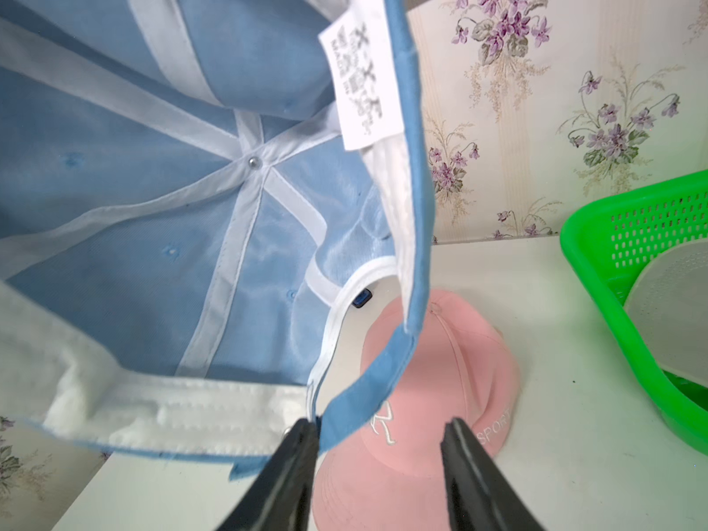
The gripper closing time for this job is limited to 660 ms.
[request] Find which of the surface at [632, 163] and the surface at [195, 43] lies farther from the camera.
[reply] surface at [632, 163]
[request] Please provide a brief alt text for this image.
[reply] A blue cap and a pink cap are seen above a pair of dark gripper fingers.
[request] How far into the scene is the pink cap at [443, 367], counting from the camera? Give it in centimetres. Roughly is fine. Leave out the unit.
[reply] 28
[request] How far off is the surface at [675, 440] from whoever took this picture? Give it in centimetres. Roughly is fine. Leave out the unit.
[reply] 24
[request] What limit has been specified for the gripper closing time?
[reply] The gripper closing time is limited to 660 ms.
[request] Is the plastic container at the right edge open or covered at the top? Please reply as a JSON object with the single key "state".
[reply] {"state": "open"}
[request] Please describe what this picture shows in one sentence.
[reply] The inside of a blue cap with white seam tape is seen close to the camera, with a pink cap resting on a white surface beyond it and floral wallpaper in the background.
